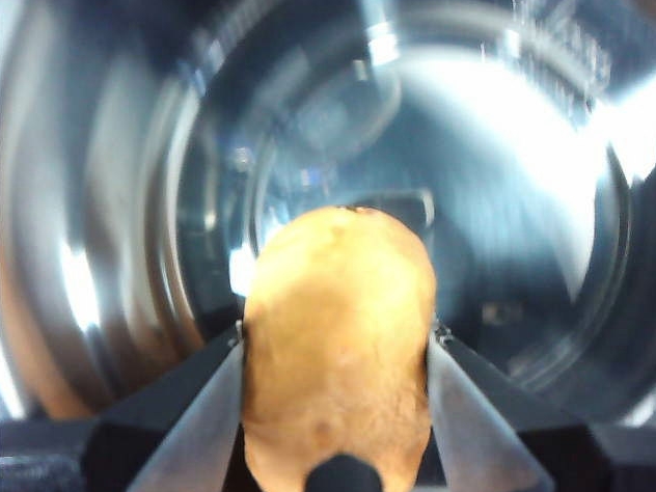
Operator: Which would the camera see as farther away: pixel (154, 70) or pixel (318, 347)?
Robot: Pixel (154, 70)
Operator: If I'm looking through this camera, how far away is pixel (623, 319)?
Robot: 16.8 cm
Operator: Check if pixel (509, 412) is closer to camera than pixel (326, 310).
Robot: Yes
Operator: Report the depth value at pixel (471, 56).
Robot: 16.9 cm
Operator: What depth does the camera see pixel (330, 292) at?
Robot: 11.1 cm
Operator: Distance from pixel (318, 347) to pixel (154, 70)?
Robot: 9.1 cm
